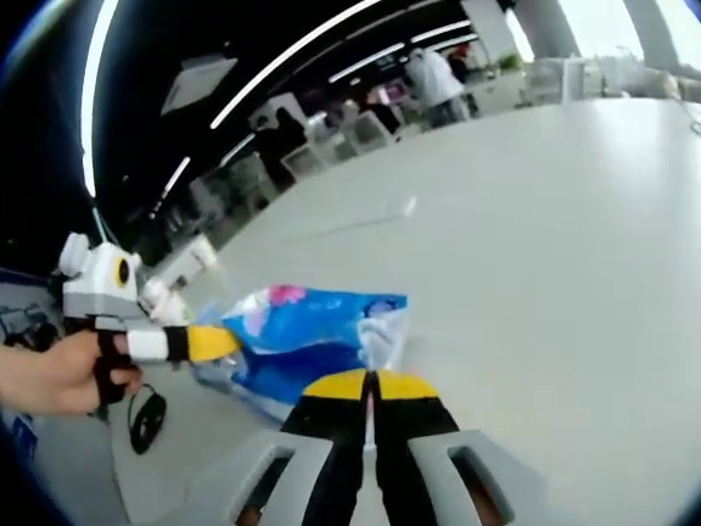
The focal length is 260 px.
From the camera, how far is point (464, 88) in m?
2.099

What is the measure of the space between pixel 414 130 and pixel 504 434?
279.9 cm

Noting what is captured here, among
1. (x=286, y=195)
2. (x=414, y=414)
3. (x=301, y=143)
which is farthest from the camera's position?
(x=301, y=143)

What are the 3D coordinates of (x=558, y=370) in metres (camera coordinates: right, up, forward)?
(0.115, -0.063, 0.101)

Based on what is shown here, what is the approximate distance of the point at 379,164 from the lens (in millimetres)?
682

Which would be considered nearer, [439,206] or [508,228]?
[508,228]

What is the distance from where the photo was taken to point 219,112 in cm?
363.9

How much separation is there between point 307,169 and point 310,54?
2.701 m

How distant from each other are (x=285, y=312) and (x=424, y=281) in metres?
0.123

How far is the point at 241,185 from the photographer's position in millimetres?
4318

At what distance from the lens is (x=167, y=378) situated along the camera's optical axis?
0.309 meters

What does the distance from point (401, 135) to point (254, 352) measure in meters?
2.520

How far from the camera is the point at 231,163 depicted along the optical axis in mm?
4163

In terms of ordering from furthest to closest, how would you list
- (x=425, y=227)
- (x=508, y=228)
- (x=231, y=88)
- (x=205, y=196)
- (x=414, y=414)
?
(x=205, y=196) > (x=231, y=88) > (x=425, y=227) > (x=508, y=228) > (x=414, y=414)

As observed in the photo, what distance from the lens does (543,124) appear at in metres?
0.392

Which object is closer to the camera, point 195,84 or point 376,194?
point 376,194

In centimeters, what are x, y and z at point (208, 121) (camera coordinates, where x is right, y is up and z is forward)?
(-266.0, 256.6, 369.1)

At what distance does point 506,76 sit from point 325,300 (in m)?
3.092

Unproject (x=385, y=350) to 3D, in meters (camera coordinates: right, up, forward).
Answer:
(0.020, -0.051, 0.143)

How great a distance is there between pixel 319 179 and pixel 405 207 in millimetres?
671

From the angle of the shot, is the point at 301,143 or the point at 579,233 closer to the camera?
the point at 579,233

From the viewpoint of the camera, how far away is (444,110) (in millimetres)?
2148

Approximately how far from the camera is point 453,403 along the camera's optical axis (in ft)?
0.411
